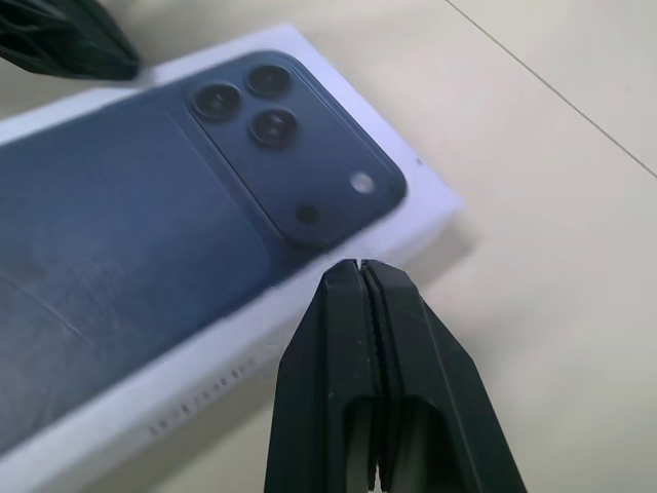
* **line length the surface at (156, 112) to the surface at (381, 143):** 7.4 cm
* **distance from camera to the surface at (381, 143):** 13.6 cm
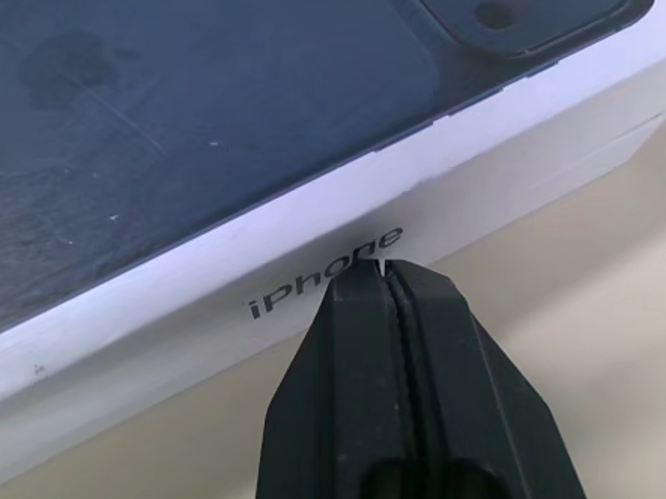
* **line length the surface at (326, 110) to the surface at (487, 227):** 5.0 cm
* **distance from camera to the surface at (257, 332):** 10.5 cm
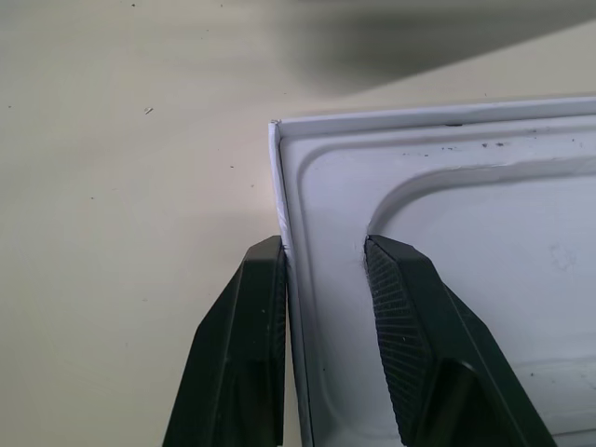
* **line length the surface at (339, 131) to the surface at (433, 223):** 3.9 cm
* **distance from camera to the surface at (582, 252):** 10.9 cm
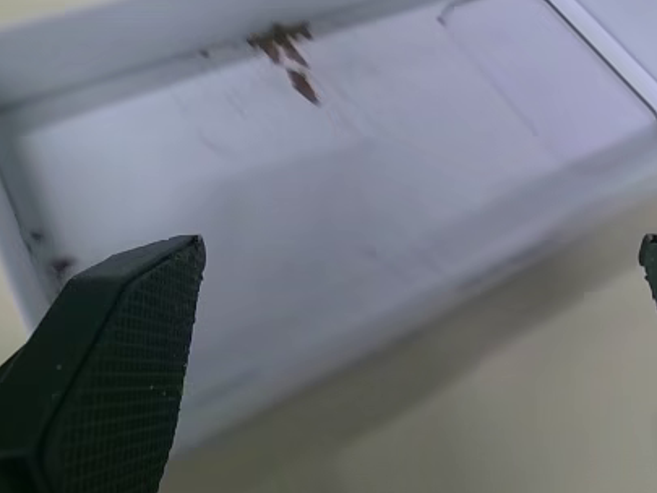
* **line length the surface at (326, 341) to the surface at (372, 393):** 1.6 cm
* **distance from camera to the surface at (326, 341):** 14.8 cm
